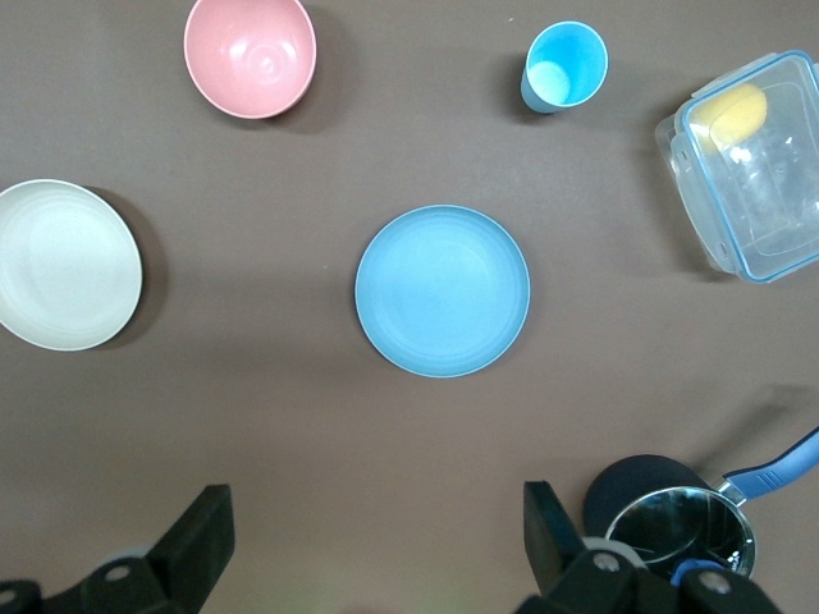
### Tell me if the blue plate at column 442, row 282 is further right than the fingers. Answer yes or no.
yes

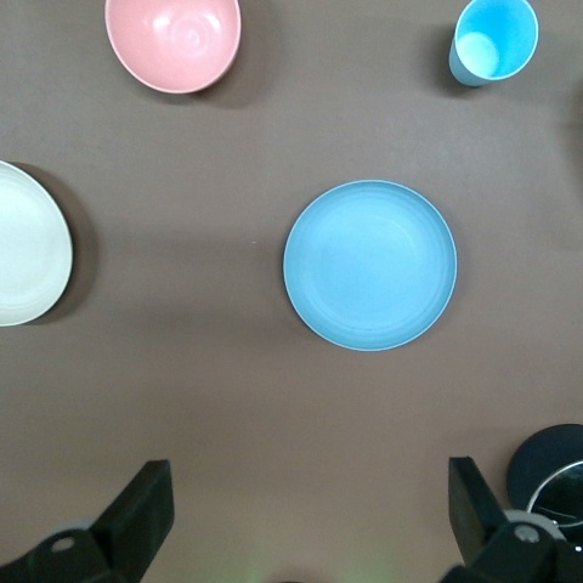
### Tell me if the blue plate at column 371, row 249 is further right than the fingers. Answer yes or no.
yes

